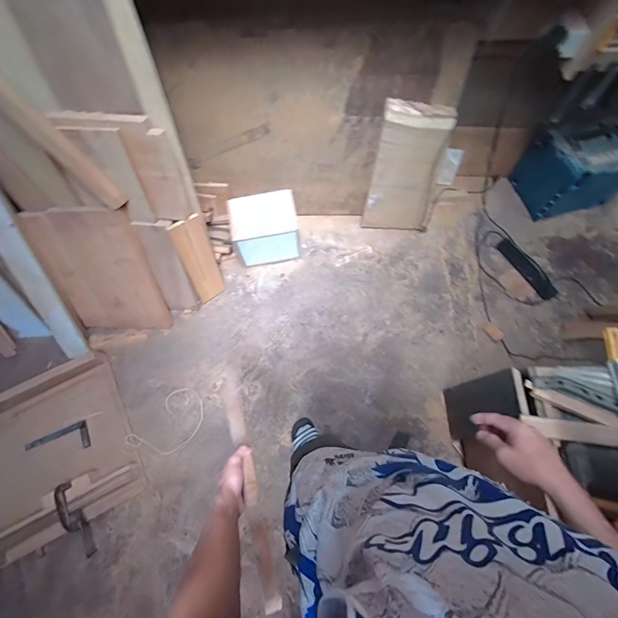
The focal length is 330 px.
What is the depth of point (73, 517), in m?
1.208
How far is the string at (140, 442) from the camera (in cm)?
140.4
